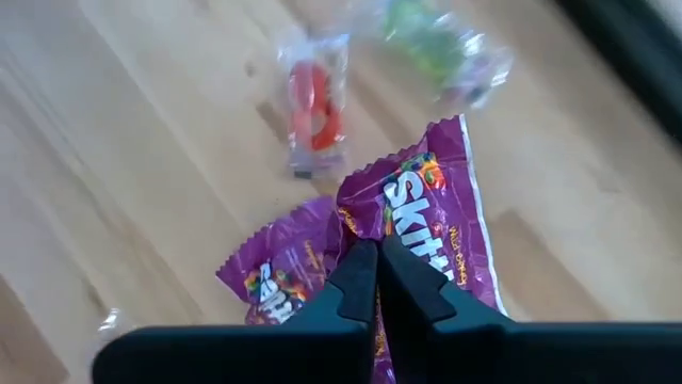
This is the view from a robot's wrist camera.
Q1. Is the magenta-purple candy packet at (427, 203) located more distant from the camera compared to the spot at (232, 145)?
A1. no

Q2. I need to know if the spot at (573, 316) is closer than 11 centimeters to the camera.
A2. no

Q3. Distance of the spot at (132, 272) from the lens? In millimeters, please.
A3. approx. 193 millimeters

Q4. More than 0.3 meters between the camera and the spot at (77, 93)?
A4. no

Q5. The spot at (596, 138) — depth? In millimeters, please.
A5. approx. 160 millimeters

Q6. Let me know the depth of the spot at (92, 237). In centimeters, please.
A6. approx. 20 centimeters

